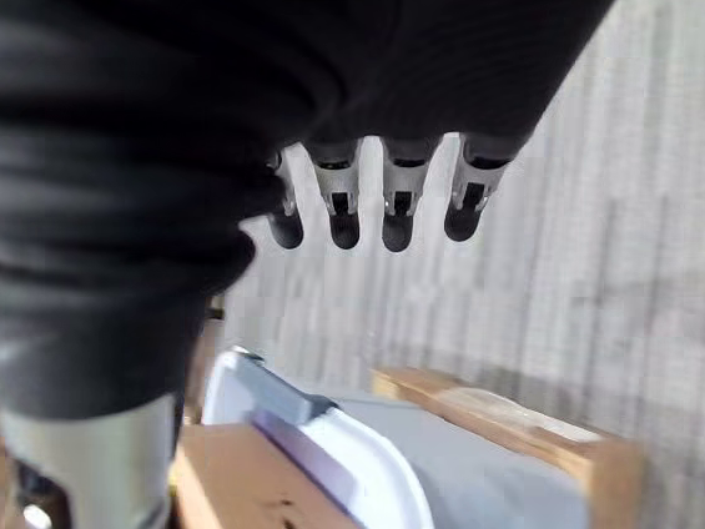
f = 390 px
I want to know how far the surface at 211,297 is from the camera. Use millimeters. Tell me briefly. Seen from the camera, the surface at 211,297 lies at a depth of 67 millimeters.
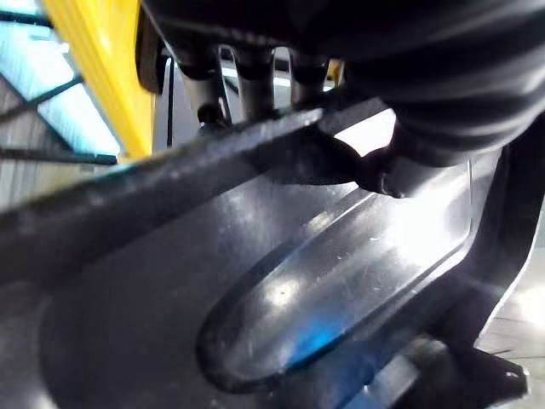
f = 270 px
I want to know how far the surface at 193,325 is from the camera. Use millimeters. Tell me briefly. Seen from the camera, the surface at 193,325 lies at a depth of 100 millimeters.
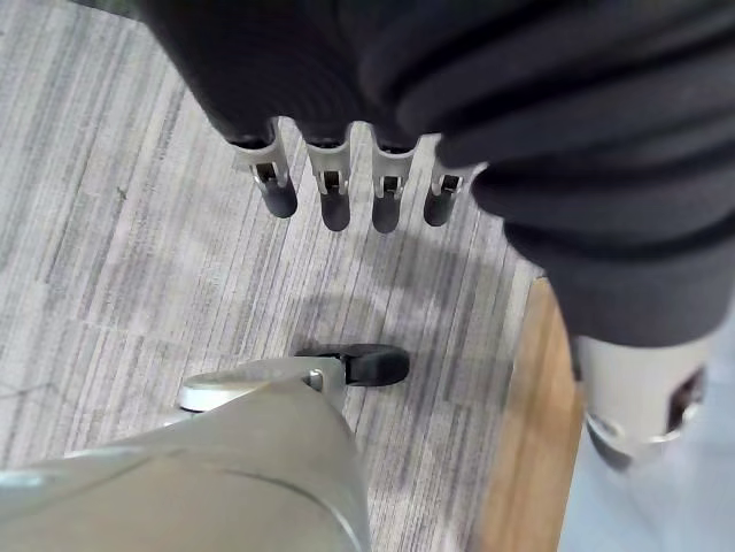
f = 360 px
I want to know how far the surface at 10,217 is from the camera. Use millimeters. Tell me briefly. Seen from the camera, the surface at 10,217 lies at a depth of 533 millimeters.
